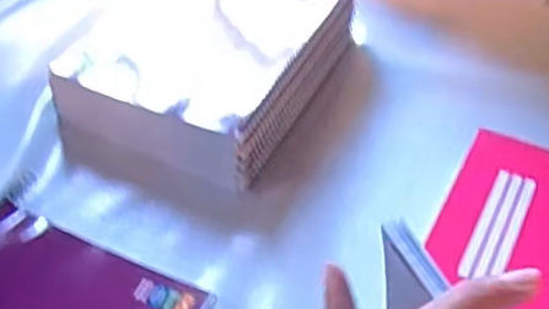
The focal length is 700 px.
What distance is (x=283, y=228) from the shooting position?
582 mm

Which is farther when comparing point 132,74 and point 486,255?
point 132,74

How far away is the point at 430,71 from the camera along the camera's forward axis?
28.76 inches

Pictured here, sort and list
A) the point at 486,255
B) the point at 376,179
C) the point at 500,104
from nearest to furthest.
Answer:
1. the point at 486,255
2. the point at 376,179
3. the point at 500,104

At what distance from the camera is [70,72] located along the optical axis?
2.039ft

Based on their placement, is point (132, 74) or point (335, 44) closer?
point (132, 74)

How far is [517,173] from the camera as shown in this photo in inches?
22.19

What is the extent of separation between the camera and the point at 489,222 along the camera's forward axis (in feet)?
1.754

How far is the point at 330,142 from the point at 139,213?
0.590 ft

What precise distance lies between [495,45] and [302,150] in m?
0.297

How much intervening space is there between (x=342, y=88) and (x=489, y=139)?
0.518 ft

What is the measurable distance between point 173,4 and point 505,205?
1.320ft

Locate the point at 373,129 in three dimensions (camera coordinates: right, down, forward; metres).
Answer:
(0.089, -0.024, 0.646)

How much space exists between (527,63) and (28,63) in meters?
0.537

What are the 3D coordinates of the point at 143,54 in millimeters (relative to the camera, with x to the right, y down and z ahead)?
(-128, -97, 670)

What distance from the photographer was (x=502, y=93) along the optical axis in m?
0.708

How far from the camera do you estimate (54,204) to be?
0.577 m

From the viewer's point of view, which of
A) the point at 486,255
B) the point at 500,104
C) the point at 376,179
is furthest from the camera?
the point at 500,104

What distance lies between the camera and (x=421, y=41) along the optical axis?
0.781 meters

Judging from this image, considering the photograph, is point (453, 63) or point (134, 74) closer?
point (134, 74)

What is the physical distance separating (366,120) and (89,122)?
0.256 m

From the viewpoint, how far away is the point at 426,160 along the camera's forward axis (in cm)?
62.3

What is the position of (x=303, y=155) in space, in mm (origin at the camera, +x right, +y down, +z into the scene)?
(25, -1, 628)
